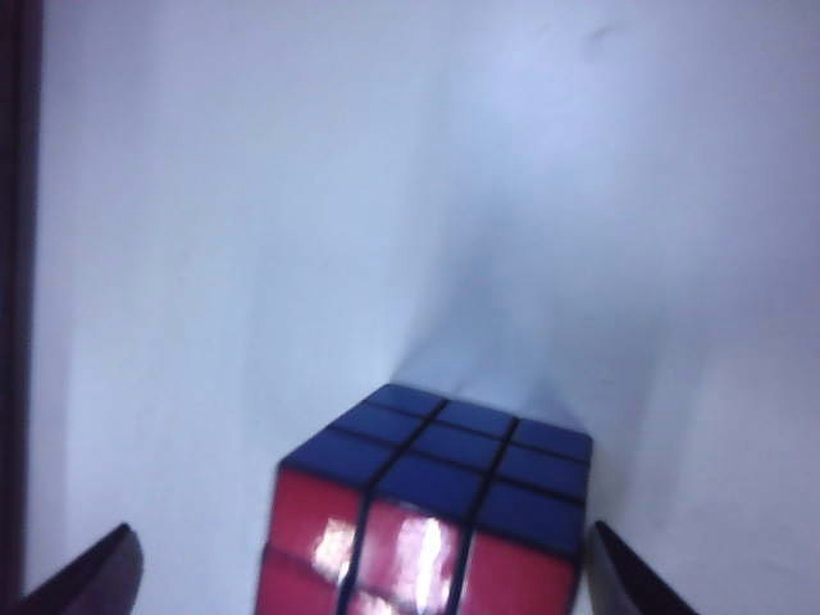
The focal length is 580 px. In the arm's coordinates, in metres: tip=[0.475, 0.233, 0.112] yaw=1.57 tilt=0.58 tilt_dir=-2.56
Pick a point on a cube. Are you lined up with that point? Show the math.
Cube: pixel (428, 505)
Where the gripper would land: (387, 508)
Offset right in the image ≈ 0.008 m
Offset up in the image ≈ 0.002 m
Image right, in the arm's axes = (cos(yaw), sin(yaw)) = (cos(1.57), sin(1.57)) = (0.001, 1.000)
Image up, in the arm's axes = (-sin(yaw), cos(yaw)) = (-1.000, 0.001)
Move = offset right × image right + offset up × image up = 0.008 × (0.001, 1.000) + 0.002 × (-1.000, 0.001) = (-0.002, 0.008) m
New position = tip + move = (0.475, 0.233) + (-0.002, 0.008) = (0.473, 0.241) m
Distance to move = √((-0.002)² + 0.008²) = 0.008 m
Lined up (within 0.02 m)? 0.008 < 0.02, so yes
